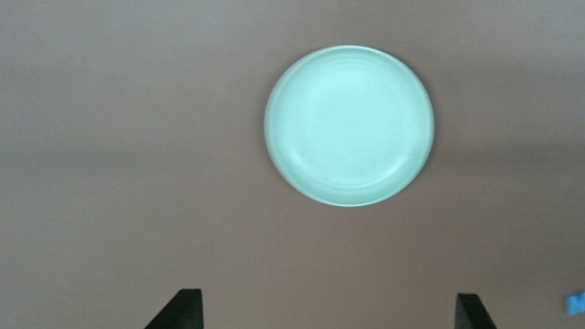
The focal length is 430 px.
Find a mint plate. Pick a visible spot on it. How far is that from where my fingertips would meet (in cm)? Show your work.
Where the fingertips would meet: pixel (330, 314), depth ≈ 16.4 cm
Mint plate: pixel (348, 124), depth ≈ 53.9 cm
Forward = object depth - fingertip depth = 53.9 - 16.4 = 37.5 cm
Right of the fingertips ≈ 0.0 cm
Down from the fingertips ≈ -9.7 cm
Straight-line distance = sqrt(forward^2 + right^2 + down^2) = sqrt(37.5^2 + 0.0^2 + (-9.7)^2) = 38.7 cm
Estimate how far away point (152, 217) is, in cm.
57.7
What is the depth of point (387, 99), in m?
0.53
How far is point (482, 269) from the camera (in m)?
0.60
